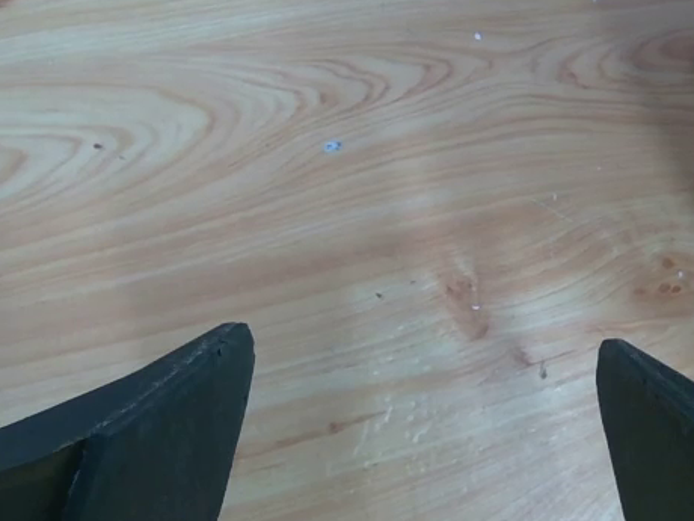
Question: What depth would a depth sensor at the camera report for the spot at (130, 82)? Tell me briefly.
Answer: Around 26.3 cm.

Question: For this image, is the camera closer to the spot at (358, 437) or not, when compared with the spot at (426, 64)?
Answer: Yes.

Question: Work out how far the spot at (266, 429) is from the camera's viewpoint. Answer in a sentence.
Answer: The spot at (266, 429) sits about 23.7 cm away.

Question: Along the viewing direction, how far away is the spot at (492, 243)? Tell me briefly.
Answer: 26.0 cm, roughly.

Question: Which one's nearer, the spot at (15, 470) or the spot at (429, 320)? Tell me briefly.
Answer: The spot at (15, 470).

